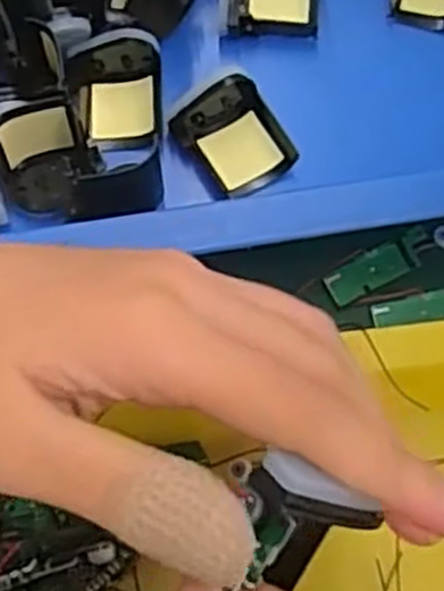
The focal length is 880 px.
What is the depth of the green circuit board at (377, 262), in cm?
32.1
